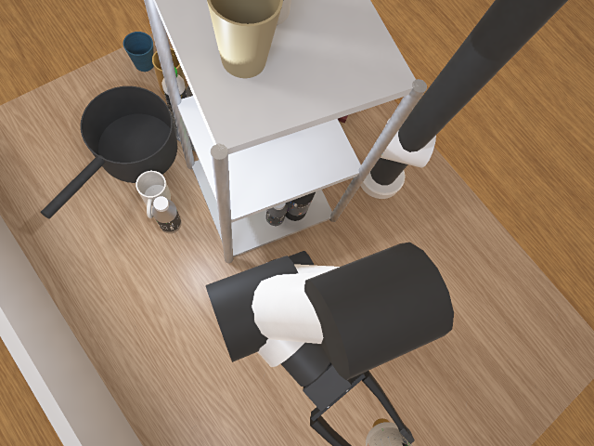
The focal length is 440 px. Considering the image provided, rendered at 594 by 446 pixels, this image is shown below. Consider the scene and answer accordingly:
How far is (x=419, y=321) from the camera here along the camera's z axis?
42.2 cm

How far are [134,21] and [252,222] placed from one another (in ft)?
5.743

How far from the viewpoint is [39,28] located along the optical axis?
2.179 meters

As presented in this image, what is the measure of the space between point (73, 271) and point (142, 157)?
0.315 metres

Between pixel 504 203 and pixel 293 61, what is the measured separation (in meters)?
1.958

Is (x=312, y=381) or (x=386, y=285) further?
(x=312, y=381)

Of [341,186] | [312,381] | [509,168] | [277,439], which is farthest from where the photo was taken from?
[509,168]

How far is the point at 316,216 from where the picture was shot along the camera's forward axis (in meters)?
1.088

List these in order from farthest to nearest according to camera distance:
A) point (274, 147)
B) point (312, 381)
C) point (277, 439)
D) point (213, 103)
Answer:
point (277, 439) → point (274, 147) → point (312, 381) → point (213, 103)

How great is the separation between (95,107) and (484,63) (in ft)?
2.745

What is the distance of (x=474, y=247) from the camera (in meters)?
1.134

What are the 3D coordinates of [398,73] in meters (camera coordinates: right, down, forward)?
(0.136, -0.199, 0.582)

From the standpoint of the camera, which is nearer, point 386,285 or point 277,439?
point 386,285

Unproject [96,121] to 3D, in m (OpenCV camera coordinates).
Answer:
(-0.480, -0.244, 1.048)

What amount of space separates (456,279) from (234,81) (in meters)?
0.800

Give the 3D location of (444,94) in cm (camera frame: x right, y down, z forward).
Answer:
(24.5, -21.4, 72.8)

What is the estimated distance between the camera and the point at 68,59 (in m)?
2.147

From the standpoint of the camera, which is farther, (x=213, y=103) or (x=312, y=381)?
(x=312, y=381)

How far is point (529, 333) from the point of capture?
42.60 inches

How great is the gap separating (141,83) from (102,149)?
0.214 meters

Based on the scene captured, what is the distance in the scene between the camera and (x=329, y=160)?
2.739ft

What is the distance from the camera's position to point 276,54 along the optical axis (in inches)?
22.32

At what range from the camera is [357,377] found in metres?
0.593
